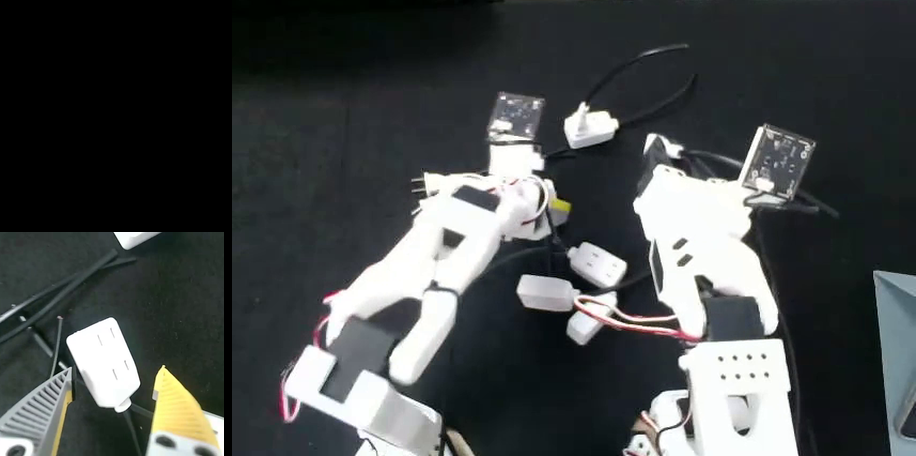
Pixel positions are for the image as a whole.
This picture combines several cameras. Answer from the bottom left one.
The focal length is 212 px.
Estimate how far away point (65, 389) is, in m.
0.11
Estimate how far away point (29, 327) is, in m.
0.14
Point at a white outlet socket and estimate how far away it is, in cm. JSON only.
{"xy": [104, 360], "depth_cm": 12.8}
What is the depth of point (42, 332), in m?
0.15
